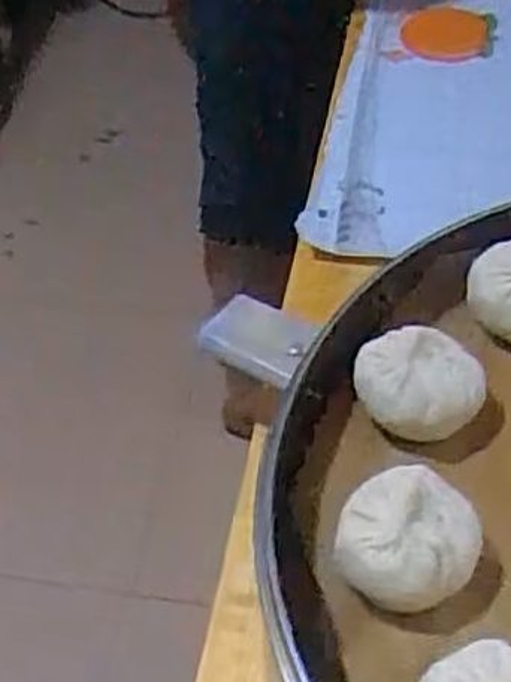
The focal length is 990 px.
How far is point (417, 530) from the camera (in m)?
0.410
